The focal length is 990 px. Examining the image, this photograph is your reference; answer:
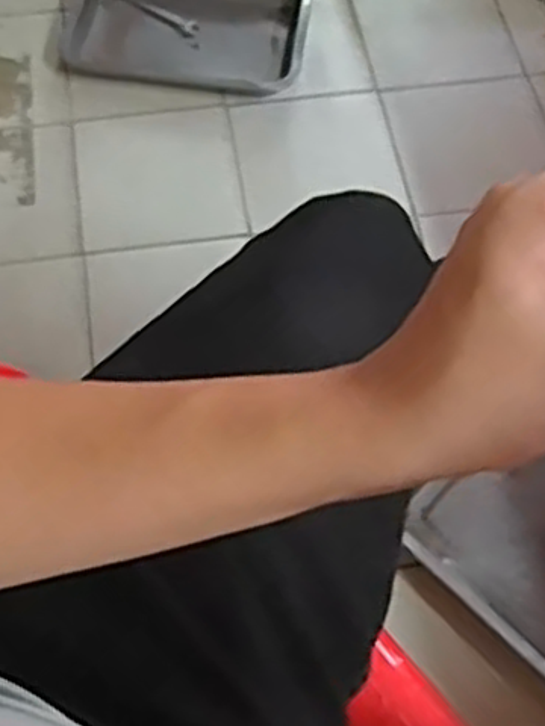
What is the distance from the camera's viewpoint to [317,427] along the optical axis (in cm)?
29.5

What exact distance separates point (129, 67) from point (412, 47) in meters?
0.371

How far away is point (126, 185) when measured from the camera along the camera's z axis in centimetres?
116.3

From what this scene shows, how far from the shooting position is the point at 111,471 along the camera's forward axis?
312mm

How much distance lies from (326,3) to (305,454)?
110.6 centimetres

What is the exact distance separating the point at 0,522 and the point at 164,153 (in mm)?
912

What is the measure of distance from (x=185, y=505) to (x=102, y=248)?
0.861 metres

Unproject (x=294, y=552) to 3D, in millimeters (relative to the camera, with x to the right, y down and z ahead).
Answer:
(10, 95, 528)

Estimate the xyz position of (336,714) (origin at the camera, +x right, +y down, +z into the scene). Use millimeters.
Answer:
(30, 169, 514)

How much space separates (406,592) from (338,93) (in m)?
0.603

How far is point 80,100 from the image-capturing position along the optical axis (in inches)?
47.37

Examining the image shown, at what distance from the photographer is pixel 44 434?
316 mm

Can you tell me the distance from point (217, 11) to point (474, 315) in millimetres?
1097

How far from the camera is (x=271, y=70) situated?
1237 mm

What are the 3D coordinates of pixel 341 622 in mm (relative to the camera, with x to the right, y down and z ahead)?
(33, 130, 532)

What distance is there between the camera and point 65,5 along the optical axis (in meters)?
1.248

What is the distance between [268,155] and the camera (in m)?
1.188

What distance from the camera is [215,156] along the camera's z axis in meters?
1.185
